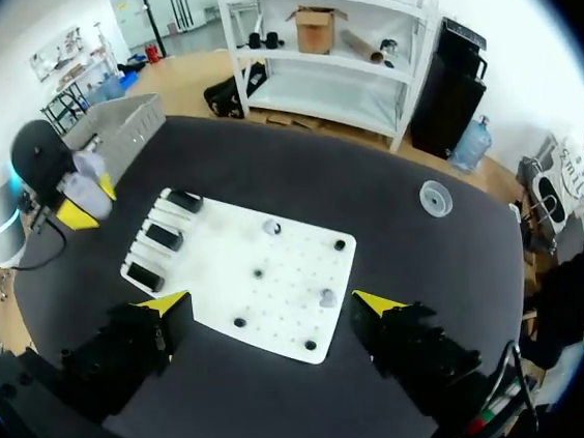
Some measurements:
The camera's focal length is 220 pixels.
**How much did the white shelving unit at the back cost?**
I can't tell the shelving unit's price from a photo.

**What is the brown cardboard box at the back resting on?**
A white shelf.

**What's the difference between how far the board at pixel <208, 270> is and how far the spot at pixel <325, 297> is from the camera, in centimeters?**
4.2 centimetres

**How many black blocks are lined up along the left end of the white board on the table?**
Three black blocks.

